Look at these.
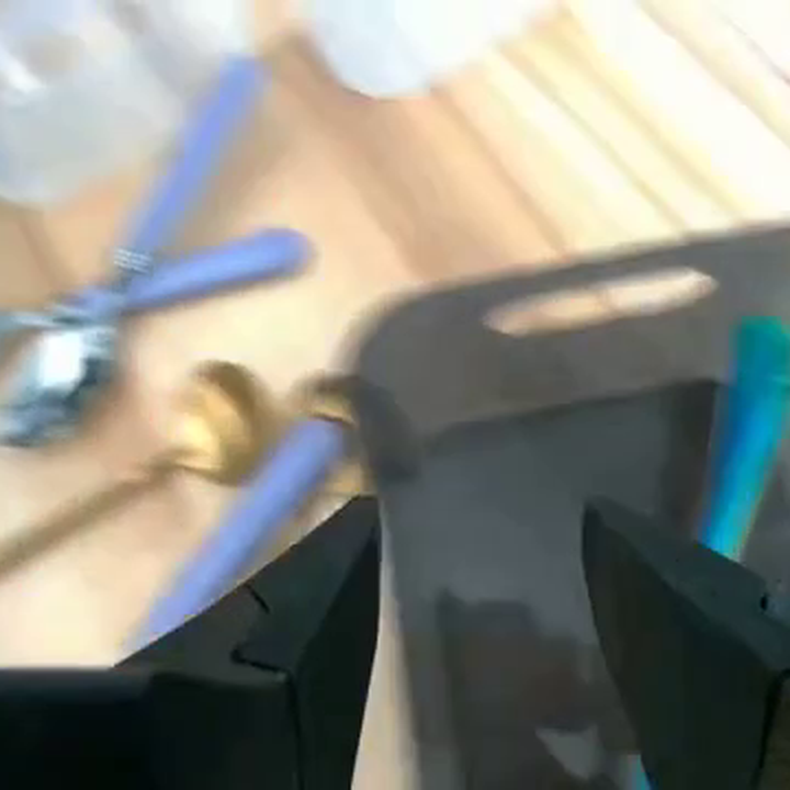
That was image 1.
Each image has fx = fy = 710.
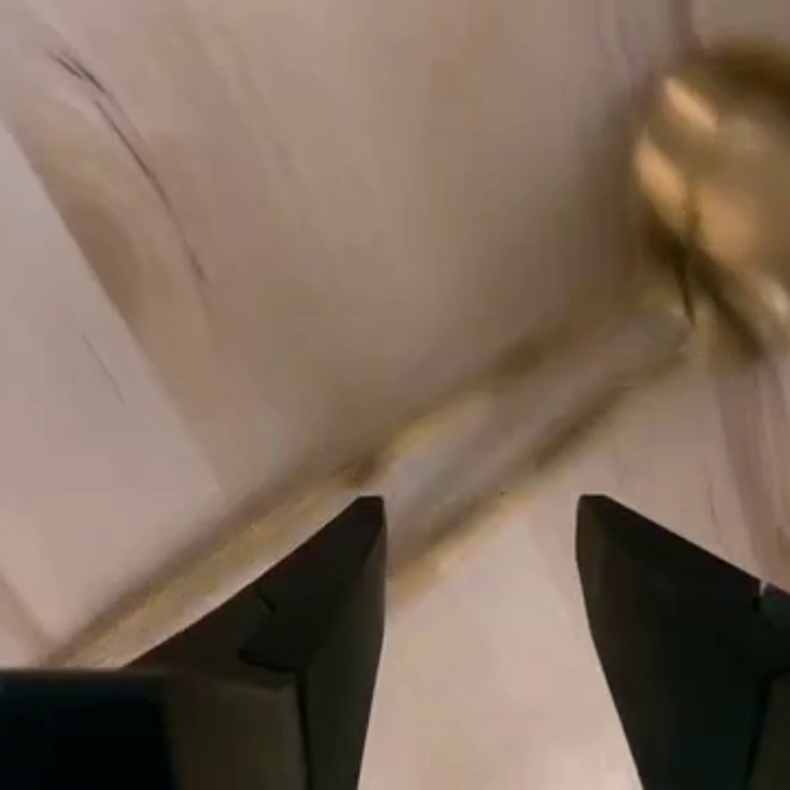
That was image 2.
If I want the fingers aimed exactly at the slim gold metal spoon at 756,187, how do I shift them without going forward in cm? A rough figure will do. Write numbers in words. right by four centimetres, up by five centimetres
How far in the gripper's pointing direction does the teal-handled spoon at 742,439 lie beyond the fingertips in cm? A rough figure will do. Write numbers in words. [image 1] twelve centimetres
